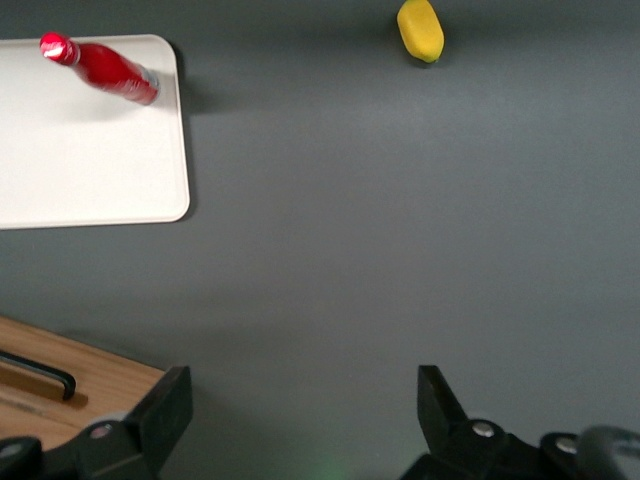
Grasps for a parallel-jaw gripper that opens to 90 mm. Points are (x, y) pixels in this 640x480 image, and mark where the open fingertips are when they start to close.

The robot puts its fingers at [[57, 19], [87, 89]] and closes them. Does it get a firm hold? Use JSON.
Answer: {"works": true}

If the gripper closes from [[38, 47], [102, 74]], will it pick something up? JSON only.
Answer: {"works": true}

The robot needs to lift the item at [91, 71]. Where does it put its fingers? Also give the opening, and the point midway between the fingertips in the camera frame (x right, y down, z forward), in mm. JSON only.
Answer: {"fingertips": [[67, 16], [89, 90]], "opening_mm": 73, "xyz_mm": [-254, -193, 395]}

